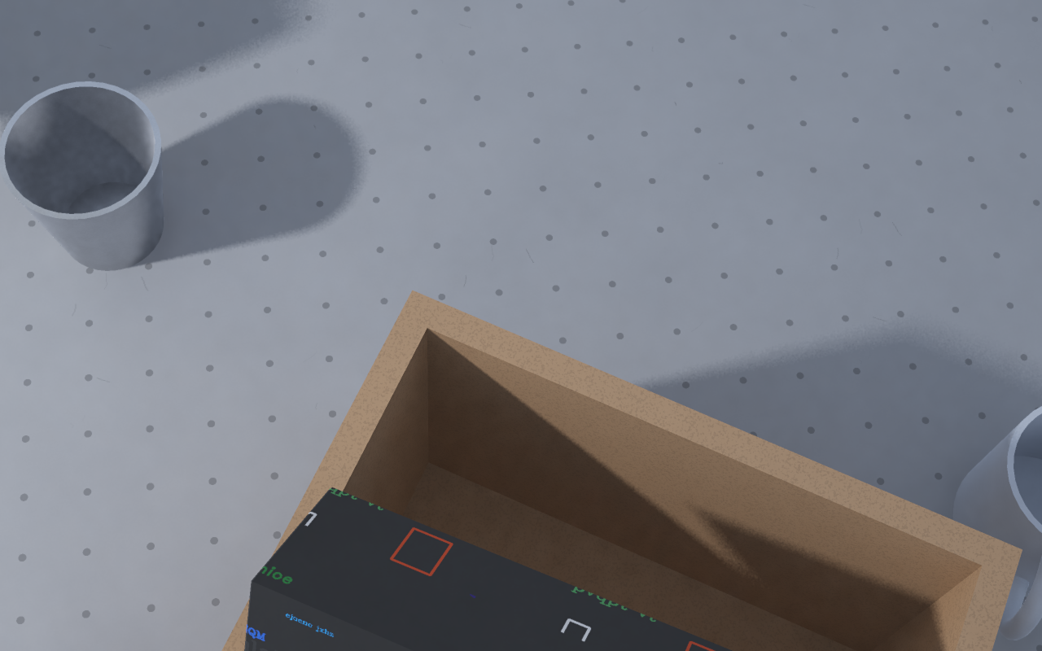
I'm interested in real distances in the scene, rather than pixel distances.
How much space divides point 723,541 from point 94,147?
1.261 feet

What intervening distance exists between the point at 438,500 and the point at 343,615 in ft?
0.825

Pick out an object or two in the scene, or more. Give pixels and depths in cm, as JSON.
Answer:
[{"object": "cup", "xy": [89, 172], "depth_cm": 79.0}]

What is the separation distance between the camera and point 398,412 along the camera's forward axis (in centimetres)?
61.0

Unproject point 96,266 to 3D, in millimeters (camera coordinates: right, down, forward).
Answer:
(-223, -31, 778)

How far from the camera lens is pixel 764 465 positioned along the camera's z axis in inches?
22.78

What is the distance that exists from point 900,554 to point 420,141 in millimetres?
370

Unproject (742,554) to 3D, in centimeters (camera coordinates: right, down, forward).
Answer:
(10.0, 10.4, 66.9)

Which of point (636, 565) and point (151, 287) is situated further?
point (151, 287)

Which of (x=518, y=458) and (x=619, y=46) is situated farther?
(x=619, y=46)

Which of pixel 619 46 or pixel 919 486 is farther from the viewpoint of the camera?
pixel 619 46

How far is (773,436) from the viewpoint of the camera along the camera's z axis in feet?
2.513

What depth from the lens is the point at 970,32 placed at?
878 millimetres

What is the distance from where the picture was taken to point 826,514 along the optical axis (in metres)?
0.588

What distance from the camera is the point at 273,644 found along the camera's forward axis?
1.656 ft

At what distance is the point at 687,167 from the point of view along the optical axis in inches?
32.65

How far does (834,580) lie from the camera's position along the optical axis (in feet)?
2.127

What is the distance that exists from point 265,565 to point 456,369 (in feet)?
0.484
